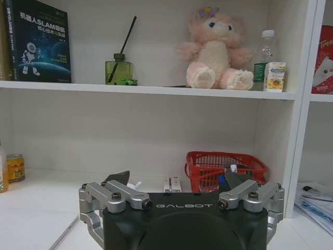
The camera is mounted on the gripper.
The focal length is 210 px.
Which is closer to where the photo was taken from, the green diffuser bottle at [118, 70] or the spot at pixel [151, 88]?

The spot at pixel [151, 88]

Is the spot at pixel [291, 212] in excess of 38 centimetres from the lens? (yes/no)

Yes

